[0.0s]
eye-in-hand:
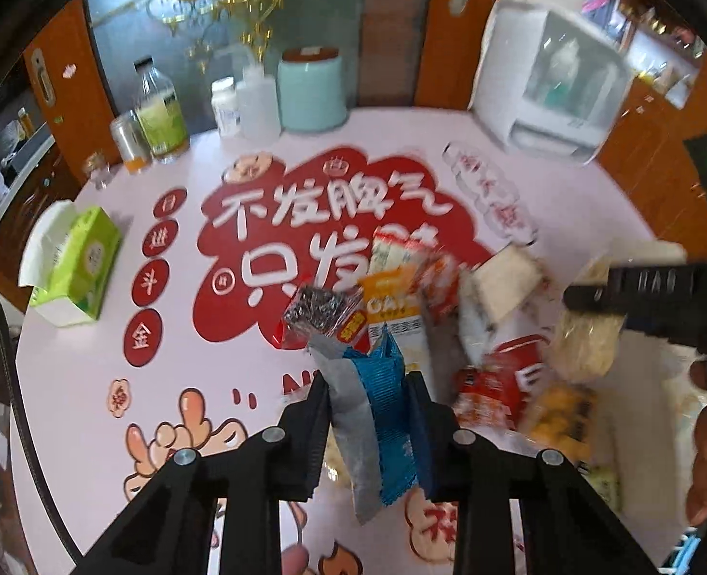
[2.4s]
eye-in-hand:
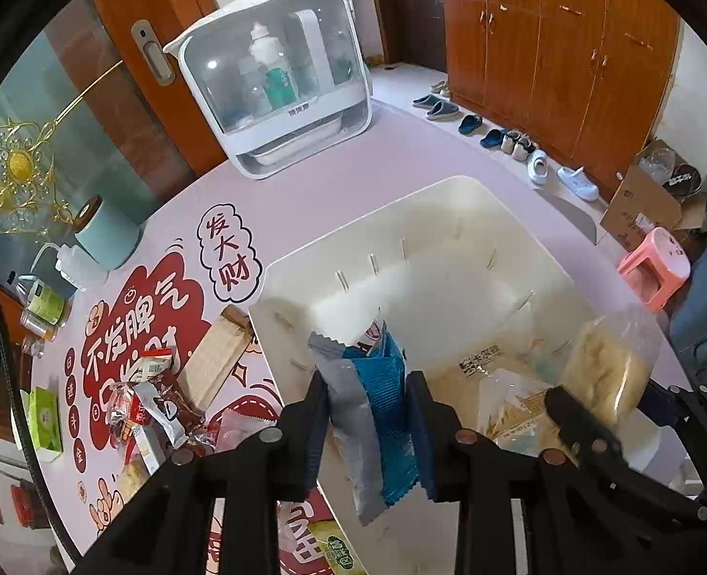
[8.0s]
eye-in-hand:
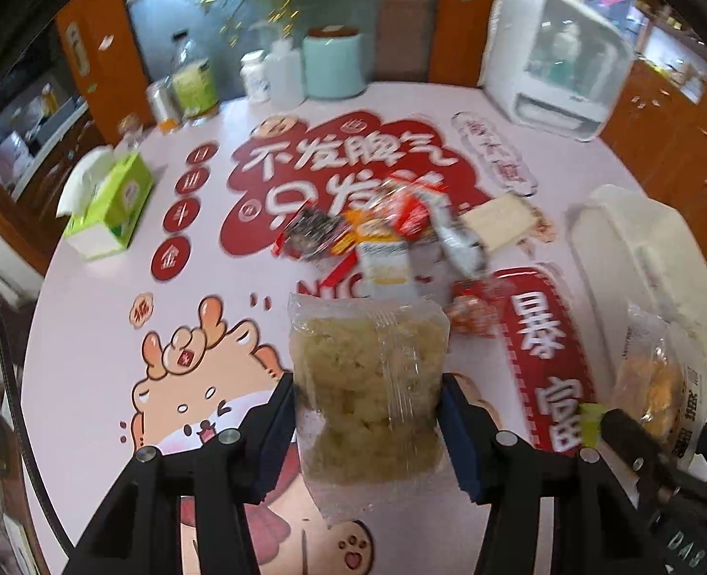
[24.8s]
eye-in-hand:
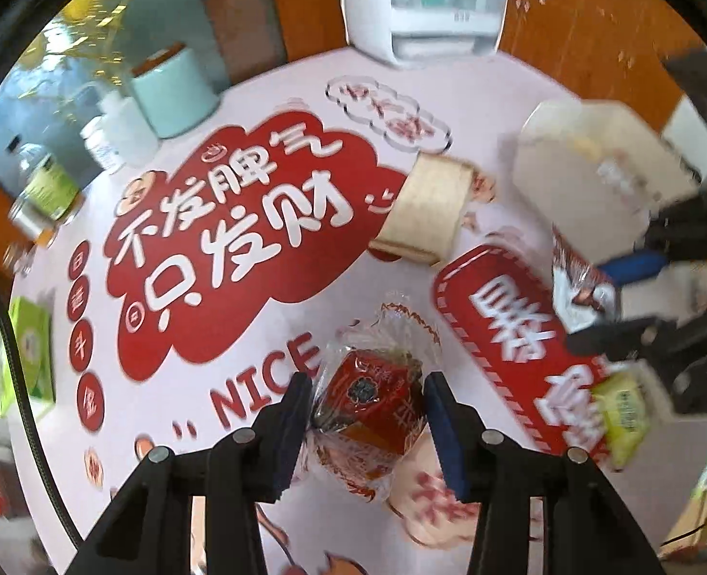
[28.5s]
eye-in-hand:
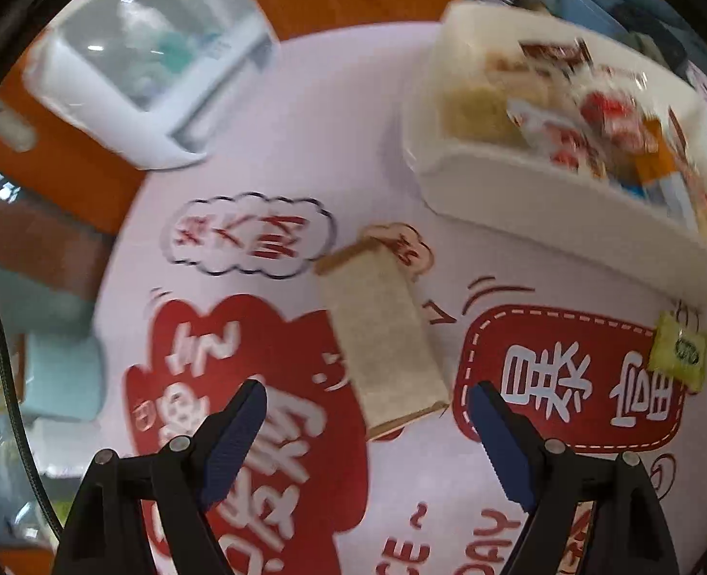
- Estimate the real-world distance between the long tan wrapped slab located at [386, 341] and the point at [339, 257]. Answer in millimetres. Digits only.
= 71
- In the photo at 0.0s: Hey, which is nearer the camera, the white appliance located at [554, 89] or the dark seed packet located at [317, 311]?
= dark seed packet
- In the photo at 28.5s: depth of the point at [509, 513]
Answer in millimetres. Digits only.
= 133
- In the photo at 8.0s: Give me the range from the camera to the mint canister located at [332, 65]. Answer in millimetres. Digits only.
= 393
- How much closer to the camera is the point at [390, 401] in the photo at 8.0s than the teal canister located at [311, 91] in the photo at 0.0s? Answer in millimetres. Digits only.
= 271
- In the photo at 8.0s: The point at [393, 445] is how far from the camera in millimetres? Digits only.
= 95
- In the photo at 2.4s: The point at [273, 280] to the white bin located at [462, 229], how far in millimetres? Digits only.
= 212
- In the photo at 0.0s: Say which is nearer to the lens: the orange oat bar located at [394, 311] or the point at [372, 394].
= point at [372, 394]
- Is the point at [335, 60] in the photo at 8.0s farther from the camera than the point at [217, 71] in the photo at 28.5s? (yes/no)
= Yes
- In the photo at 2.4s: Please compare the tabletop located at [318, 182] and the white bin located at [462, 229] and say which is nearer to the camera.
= white bin
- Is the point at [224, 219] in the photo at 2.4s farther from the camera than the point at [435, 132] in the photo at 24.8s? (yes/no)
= Yes
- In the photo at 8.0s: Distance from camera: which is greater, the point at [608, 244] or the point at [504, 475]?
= point at [608, 244]
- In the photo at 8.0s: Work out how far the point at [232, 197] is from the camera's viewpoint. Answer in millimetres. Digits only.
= 332
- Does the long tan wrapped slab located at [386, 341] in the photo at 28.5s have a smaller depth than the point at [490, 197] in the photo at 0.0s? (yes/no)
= Yes
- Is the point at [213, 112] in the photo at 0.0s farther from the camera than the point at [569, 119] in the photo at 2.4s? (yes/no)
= No
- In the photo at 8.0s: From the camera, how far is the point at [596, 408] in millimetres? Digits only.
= 188
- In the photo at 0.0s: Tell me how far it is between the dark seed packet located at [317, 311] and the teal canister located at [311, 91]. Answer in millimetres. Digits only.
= 337
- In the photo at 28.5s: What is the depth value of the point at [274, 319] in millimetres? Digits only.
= 222
